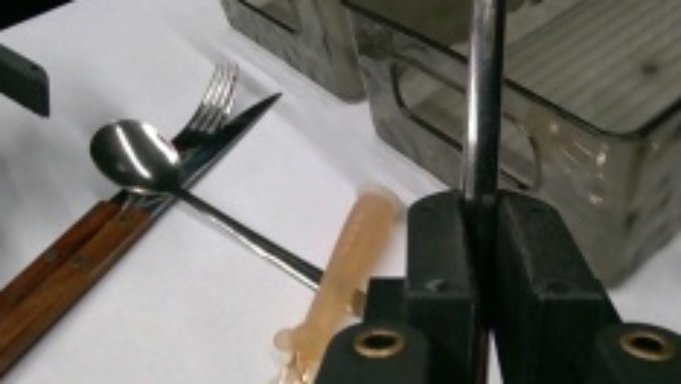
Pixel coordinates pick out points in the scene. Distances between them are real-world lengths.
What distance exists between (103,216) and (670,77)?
288 millimetres

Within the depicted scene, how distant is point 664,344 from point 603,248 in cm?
16.0

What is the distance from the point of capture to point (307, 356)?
0.23 m

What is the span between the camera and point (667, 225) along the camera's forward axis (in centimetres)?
22.5

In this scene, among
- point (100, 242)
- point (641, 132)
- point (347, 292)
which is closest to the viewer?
point (641, 132)

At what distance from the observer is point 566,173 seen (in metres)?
0.20

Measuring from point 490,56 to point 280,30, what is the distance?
28.9 cm

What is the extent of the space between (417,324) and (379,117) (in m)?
0.24

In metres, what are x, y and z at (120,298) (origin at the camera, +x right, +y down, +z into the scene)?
(-0.094, 0.046, 0.287)

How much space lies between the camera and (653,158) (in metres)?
0.19

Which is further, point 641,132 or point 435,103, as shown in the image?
point 435,103

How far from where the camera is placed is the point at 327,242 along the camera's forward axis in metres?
0.28

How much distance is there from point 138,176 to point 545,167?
0.20 meters

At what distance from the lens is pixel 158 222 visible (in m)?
0.32

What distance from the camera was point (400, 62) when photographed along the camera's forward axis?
260mm

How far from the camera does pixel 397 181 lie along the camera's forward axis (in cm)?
29.5

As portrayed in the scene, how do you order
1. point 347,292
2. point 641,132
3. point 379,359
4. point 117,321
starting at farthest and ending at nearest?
1. point 117,321
2. point 347,292
3. point 641,132
4. point 379,359

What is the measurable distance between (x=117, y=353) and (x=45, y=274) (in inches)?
2.23

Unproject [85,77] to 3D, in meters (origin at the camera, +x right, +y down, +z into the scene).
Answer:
(-0.167, -0.076, 0.440)

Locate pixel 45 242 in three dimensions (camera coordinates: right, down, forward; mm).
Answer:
(-143, 25, 327)

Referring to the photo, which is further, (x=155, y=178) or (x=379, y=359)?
(x=155, y=178)

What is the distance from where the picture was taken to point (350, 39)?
325 mm

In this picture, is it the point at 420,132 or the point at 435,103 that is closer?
the point at 435,103
